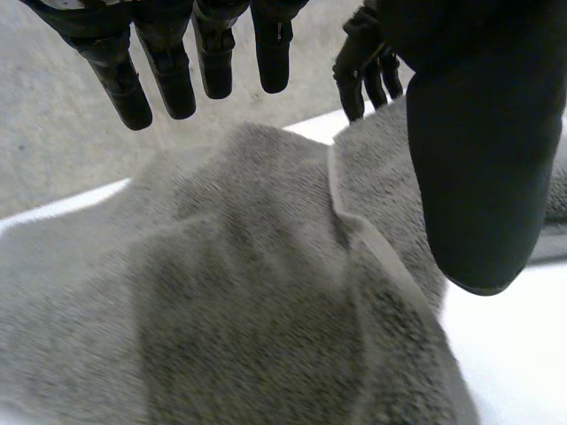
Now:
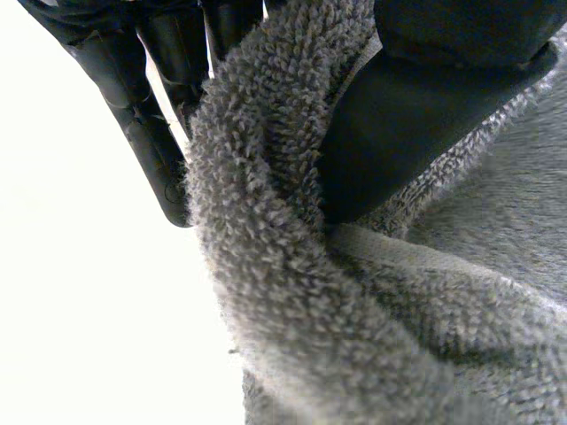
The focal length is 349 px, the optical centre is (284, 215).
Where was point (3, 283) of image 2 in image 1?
out of view
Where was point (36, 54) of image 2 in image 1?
out of view
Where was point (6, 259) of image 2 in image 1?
out of view
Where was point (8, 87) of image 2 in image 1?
out of view
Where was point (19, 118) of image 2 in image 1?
out of view
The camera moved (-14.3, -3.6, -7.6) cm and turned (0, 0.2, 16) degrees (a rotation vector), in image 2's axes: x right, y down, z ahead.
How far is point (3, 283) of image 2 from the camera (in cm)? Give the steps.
In image 1: out of view, so can't triangulate
Estimated depth ≈ 55.8 cm
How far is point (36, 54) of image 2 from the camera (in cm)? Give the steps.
In image 1: out of view, so can't triangulate
Estimated depth ≈ 53.4 cm
